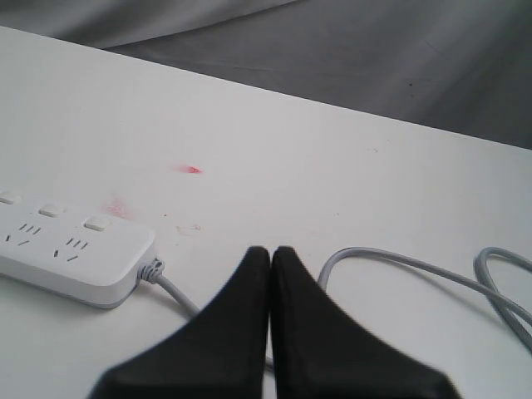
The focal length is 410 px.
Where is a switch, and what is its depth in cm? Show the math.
Pixel: (95, 224)
Endpoints: (85, 221), (107, 225)
Size in the image = sqrt((107 - 85)^2 + (225 - 221)^2) = 22 px
Physical size ≈ 1.8 cm
Depth = focal length * physical size / size in the image = 410 * 1.8 / 22 = 33.5 cm
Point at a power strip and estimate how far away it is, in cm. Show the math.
Pixel: (80, 253)
Endpoints: (58, 293), (82, 208)
Size in the image = sqrt((82 - 58)^2 + (293 - 208)^2) = 88 px
Physical size ≈ 7.0 cm
Depth = focal length * physical size / size in the image = 410 * 7.0 / 88 = 32.6 cm
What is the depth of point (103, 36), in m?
1.290
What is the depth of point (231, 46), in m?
1.214
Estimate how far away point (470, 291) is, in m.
0.379
